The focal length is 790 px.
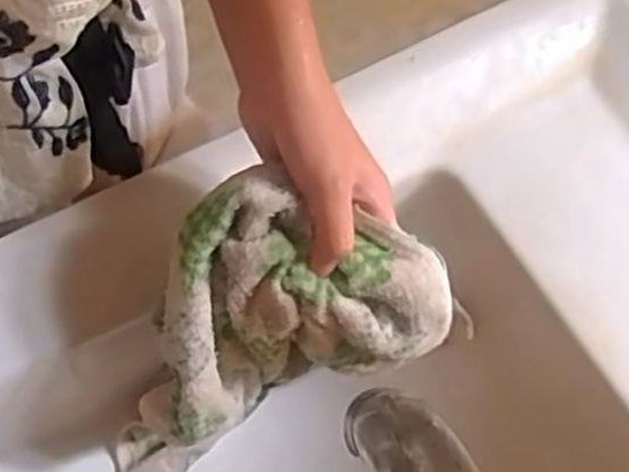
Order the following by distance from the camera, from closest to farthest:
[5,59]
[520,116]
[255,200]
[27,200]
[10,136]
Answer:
1. [5,59]
2. [255,200]
3. [10,136]
4. [27,200]
5. [520,116]

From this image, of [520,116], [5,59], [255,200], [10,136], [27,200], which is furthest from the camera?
[520,116]

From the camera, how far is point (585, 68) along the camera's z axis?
54.1 centimetres

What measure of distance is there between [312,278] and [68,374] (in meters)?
0.248

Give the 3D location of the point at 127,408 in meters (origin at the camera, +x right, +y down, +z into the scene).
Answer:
(-0.133, 0.122, 0.546)

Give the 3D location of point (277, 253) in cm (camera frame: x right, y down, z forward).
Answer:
(-1.8, 0.9, 38.3)

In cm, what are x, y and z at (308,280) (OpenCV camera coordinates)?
(-0.3, 2.2, 39.1)

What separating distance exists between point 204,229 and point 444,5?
131.1 cm

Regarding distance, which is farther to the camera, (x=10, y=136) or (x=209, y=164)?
(x=209, y=164)

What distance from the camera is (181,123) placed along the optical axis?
755mm

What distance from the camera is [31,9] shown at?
10.60 inches

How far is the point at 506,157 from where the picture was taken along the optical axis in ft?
1.703

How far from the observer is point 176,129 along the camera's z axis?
749 millimetres

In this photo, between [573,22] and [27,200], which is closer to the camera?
[27,200]

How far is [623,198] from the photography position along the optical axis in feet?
1.690

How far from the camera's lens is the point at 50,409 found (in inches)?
21.05

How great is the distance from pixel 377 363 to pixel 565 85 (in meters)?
0.222

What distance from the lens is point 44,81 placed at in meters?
0.416

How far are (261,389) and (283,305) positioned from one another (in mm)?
151

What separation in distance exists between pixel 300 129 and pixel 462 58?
0.192 meters

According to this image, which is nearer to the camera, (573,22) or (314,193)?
(314,193)

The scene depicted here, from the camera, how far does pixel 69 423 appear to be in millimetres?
535

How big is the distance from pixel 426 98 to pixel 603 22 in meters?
0.133
